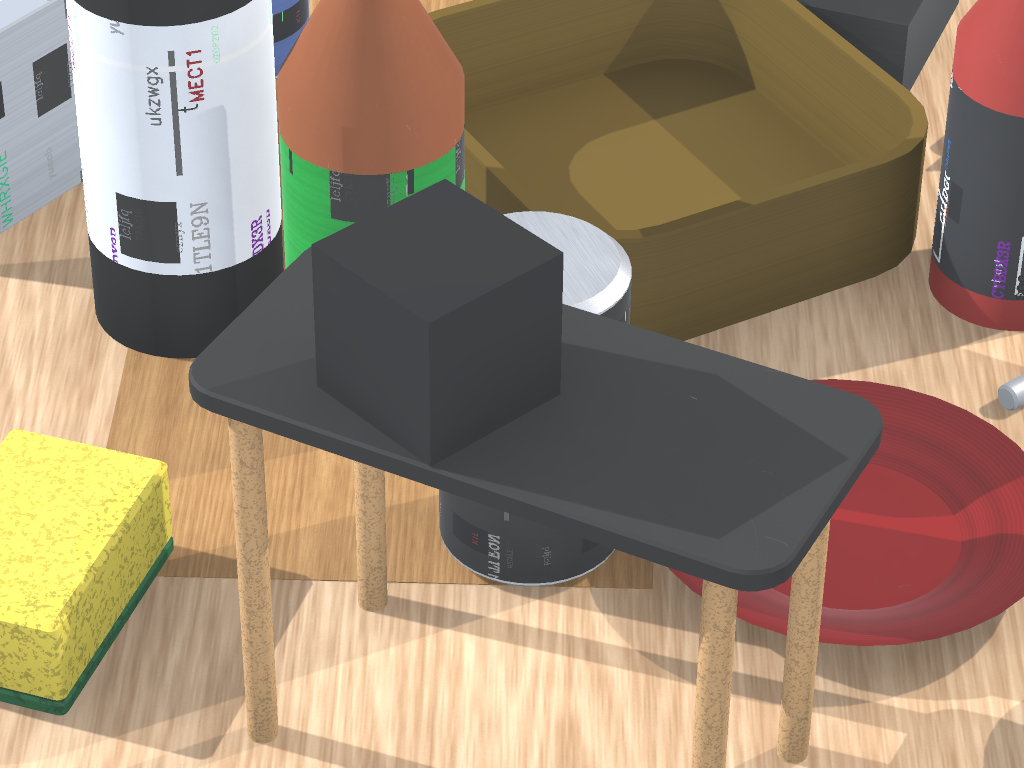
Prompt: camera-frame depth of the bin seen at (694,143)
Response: About 1293 millimetres

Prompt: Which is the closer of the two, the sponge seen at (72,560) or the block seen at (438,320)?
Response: The block

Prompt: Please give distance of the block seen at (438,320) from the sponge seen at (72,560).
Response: About 217 millimetres

